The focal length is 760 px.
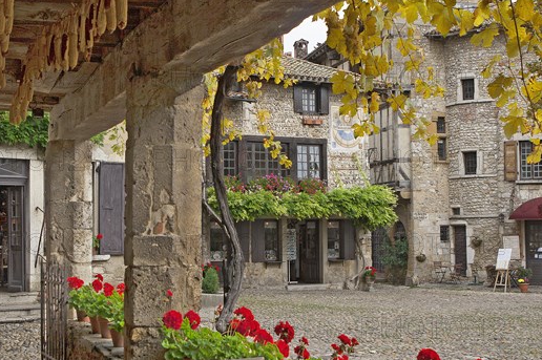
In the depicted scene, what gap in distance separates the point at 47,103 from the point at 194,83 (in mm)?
3623

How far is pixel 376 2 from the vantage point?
15.1 ft

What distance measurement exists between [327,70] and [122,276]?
1084 cm

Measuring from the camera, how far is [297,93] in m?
22.0

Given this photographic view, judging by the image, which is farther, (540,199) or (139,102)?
(540,199)

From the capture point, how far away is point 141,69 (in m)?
4.36

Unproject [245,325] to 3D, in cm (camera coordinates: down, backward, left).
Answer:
(78, -404, 14)

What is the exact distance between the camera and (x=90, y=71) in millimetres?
5645

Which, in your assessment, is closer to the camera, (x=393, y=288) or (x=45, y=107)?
(x=45, y=107)

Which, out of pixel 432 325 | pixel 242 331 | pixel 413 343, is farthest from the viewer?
pixel 432 325

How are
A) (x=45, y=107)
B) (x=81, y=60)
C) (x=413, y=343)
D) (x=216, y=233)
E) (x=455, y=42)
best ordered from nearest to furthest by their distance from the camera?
1. (x=81, y=60)
2. (x=45, y=107)
3. (x=413, y=343)
4. (x=216, y=233)
5. (x=455, y=42)

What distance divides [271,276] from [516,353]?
38.1 ft

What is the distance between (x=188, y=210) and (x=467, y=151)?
2228 cm

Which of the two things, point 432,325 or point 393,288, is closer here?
point 432,325

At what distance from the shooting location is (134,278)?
433 cm

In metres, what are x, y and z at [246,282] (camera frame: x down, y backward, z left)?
(2.86, -21.12, 0.69)

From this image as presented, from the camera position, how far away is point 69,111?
6.60 m

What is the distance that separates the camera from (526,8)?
305 centimetres

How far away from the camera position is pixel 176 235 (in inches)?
172

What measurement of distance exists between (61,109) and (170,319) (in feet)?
11.7

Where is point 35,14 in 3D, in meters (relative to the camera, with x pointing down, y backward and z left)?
(-0.94, -4.29, 1.34)

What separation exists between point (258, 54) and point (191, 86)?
5.09ft

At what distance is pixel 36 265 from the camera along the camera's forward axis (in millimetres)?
13271
